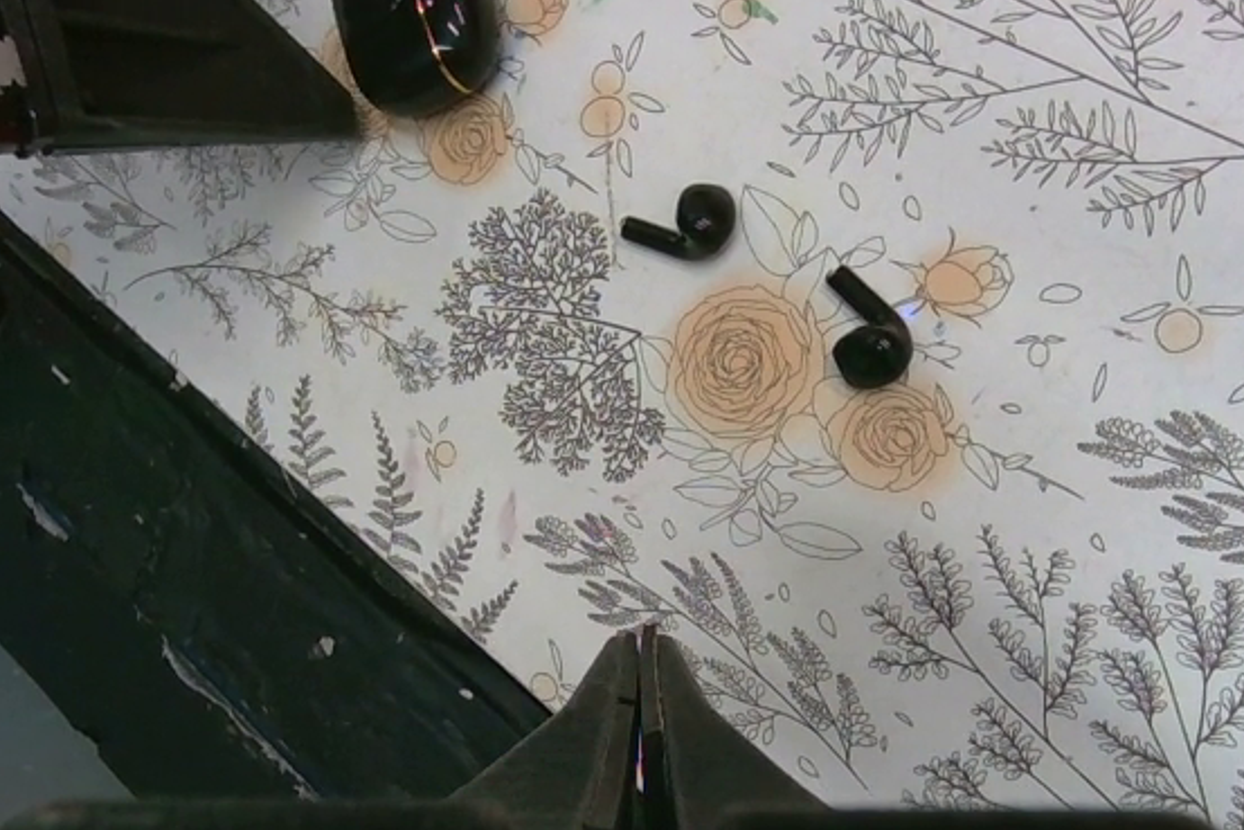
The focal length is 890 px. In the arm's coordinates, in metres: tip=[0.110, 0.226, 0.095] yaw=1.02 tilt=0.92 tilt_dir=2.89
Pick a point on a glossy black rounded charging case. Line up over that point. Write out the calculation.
Glossy black rounded charging case: pixel (419, 50)
Spot straight below the gripper: (762, 614)
Gap right in the picture ~ -0.085 m
Gap up in the picture ~ 0.147 m
Picture right, in the arm's axes = (cos(yaw), sin(yaw)) = (cos(1.02), sin(1.02)) = (0.523, 0.852)
Picture up, in the arm's axes = (-sin(yaw), cos(yaw)) = (-0.852, 0.523)
Move = gap right * picture right + gap up * picture up = -0.085 * (0.523, 0.852) + 0.147 * (-0.852, 0.523) = (-0.170, 0.004) m
New position = tip + move = (0.110, 0.226) + (-0.170, 0.004) = (-0.060, 0.230) m
Distance to move = sqrt((-0.170)**2 + 0.004**2) = 0.170 m
Lined up to begin with (within 0.02 m)? 0.170 >= 0.02, so no
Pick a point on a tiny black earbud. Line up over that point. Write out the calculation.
Tiny black earbud: pixel (869, 354)
Spot straight below the gripper: (762, 614)
Gap right in the picture ~ 0.028 m
Gap up in the picture ~ 0.062 m
Picture right, in the arm's axes = (cos(yaw), sin(yaw)) = (cos(1.02), sin(1.02)) = (0.523, 0.852)
Picture up, in the arm's axes = (-sin(yaw), cos(yaw)) = (-0.852, 0.523)
Move = gap right * picture right + gap up * picture up = 0.028 * (0.523, 0.852) + 0.062 * (-0.852, 0.523) = (-0.038, 0.056) m
New position = tip + move = (0.110, 0.226) + (-0.038, 0.056) = (0.072, 0.282) m
Distance to move = sqrt((-0.038)**2 + 0.056**2) = 0.068 m
Lined up to begin with (within 0.02 m)? 0.068 >= 0.02, so no
